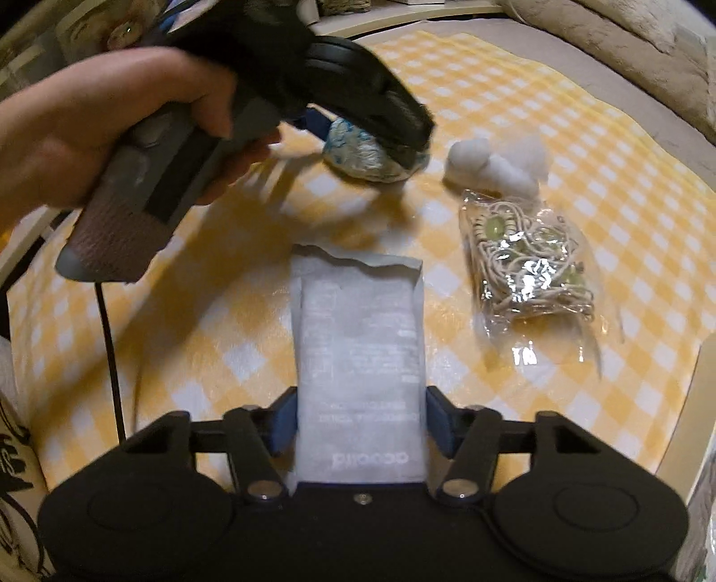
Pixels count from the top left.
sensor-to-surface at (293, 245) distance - 21 cm.
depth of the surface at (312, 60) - 11 cm.
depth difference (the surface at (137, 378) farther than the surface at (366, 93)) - 5 cm.
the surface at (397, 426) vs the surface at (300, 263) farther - The surface at (300, 263).
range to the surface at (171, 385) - 17 cm.
